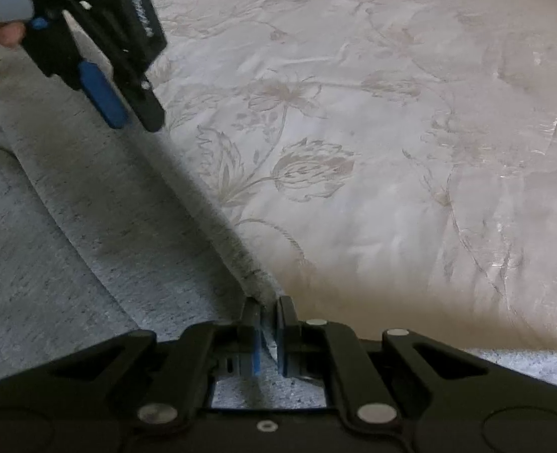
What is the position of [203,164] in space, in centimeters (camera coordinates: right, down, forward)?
(-5.0, -4.1, 24.2)

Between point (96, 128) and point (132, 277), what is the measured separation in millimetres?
140

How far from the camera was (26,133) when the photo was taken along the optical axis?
0.269 metres

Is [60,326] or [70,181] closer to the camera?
[60,326]

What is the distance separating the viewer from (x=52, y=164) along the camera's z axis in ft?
0.817

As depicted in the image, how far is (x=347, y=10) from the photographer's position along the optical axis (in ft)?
1.134

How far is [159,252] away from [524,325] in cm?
22.0

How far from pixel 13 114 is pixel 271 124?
260mm

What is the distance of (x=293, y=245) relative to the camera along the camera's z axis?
0.210m

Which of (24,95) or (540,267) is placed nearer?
(540,267)

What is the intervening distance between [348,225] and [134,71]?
0.511 feet

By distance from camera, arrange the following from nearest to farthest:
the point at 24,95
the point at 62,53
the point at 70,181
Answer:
the point at 62,53, the point at 70,181, the point at 24,95

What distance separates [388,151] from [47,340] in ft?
0.820

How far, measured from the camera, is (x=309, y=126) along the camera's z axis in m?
0.257

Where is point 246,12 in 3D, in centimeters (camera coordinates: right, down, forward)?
(-3.2, -22.7, 34.7)

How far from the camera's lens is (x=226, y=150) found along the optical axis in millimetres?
247

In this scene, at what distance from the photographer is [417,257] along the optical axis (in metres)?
0.203

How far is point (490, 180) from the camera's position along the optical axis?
0.229 meters

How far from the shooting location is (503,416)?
5.1cm

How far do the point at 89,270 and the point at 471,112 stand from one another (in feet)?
0.995

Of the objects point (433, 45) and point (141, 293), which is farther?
point (433, 45)

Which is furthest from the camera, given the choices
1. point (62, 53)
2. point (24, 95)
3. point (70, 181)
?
point (24, 95)

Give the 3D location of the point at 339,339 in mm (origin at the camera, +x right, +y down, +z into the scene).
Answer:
(15, 28, 89)
